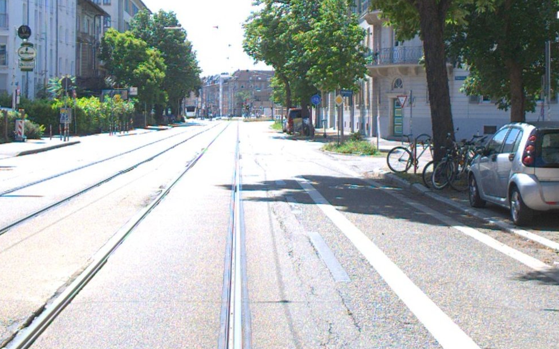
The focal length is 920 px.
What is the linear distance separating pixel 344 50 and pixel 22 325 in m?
37.6

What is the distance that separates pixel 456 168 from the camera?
1965 centimetres

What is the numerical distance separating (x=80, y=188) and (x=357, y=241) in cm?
848

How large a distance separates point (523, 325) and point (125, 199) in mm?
9770

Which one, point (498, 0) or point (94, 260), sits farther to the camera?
point (498, 0)

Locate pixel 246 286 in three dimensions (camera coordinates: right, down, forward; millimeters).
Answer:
(-289, 916, 8014)

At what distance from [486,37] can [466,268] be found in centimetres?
2878

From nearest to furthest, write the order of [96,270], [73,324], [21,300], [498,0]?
[73,324], [21,300], [96,270], [498,0]

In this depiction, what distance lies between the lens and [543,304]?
757 centimetres

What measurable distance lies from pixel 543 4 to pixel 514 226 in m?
25.2

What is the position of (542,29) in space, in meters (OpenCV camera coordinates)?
(10.36, -5.44, 36.28)

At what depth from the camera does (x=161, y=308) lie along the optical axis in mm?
6956

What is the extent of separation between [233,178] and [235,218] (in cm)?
758

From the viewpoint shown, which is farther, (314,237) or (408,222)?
(408,222)

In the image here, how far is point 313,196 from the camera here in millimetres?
16809

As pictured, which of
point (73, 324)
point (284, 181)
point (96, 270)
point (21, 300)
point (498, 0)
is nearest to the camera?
point (73, 324)

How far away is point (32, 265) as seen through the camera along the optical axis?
8.84m

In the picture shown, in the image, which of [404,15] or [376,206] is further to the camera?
[404,15]

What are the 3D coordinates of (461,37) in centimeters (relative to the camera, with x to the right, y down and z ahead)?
(720, -518, 3632)

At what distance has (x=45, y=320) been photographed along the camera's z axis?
6.77 meters

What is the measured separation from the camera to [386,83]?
58473mm

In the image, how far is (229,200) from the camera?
51.9 ft

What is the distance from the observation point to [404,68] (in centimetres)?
5658
